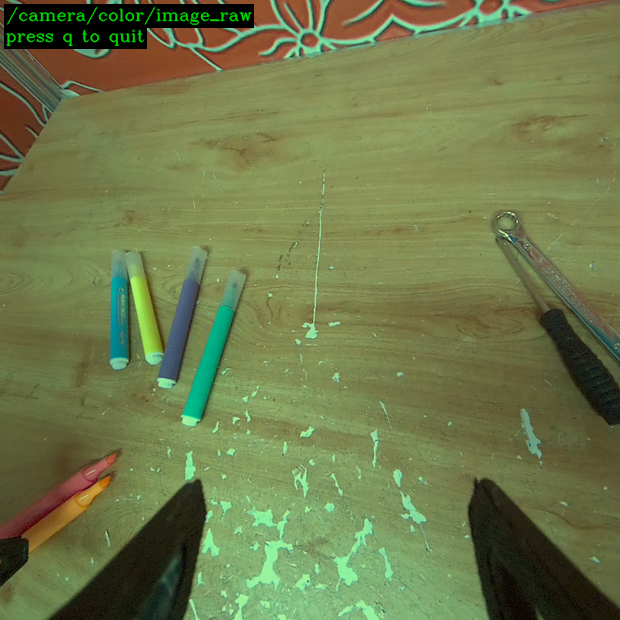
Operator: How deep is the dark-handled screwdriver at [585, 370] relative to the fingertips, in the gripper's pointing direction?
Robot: 4.4 inches.
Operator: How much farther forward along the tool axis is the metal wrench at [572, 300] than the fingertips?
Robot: 6.2 inches.
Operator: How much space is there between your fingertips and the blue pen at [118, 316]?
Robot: 13.4 inches.
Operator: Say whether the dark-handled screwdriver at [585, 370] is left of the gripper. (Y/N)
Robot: N.
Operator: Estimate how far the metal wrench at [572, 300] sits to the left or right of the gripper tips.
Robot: Right by 6.7 inches.
